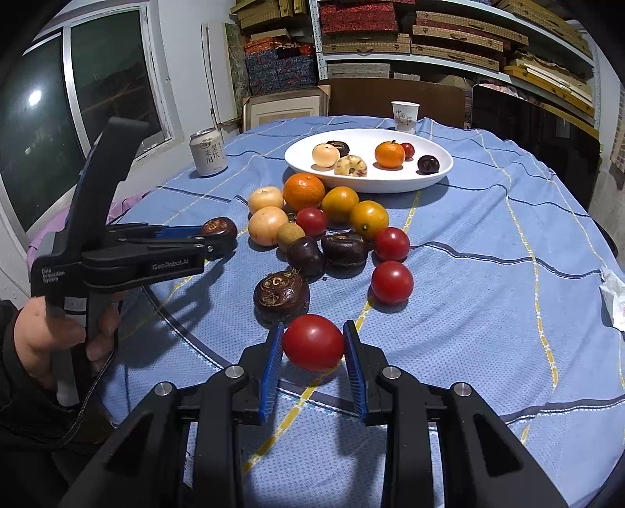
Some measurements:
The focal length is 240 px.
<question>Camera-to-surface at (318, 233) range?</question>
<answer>22.9 cm</answer>
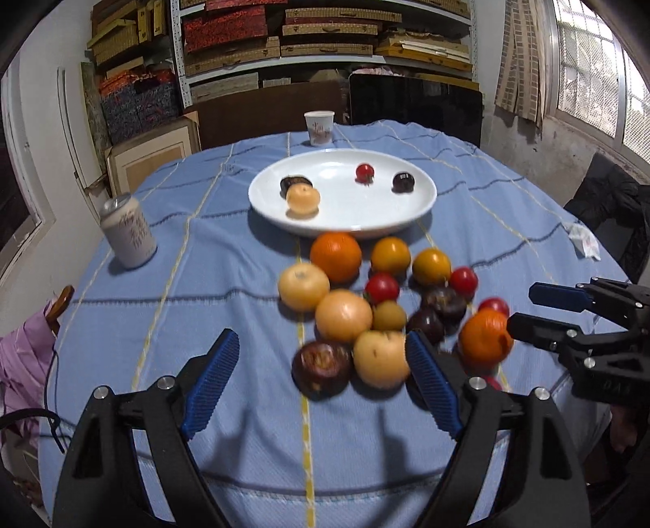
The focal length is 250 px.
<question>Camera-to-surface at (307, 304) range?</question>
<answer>19.6 cm</answer>
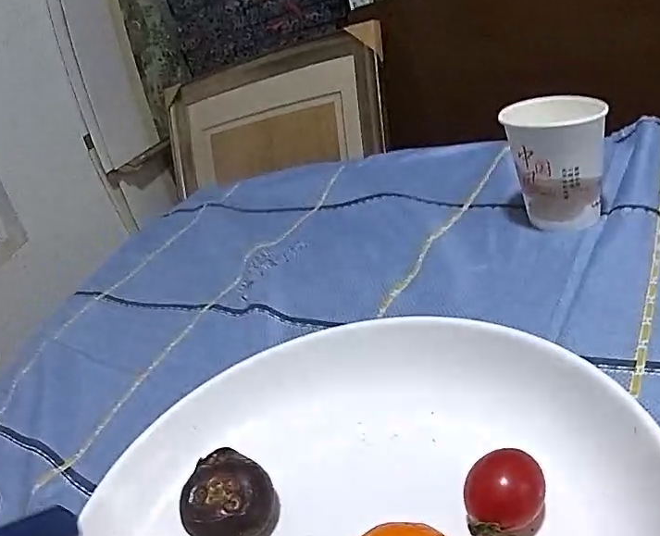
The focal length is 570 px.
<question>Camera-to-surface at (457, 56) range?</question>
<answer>118.5 cm</answer>
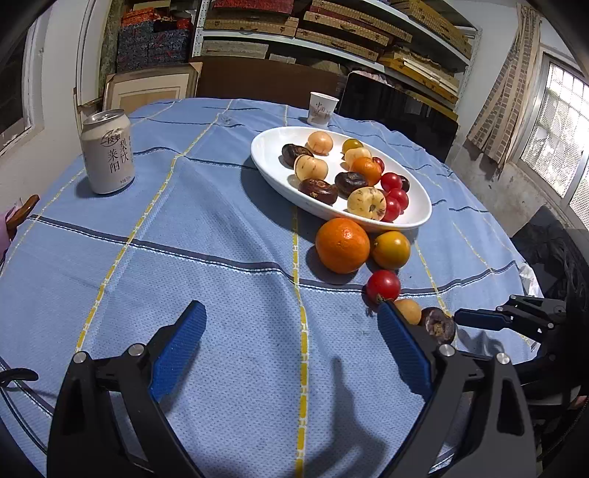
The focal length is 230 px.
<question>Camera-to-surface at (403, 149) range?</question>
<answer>56.9 cm</answer>
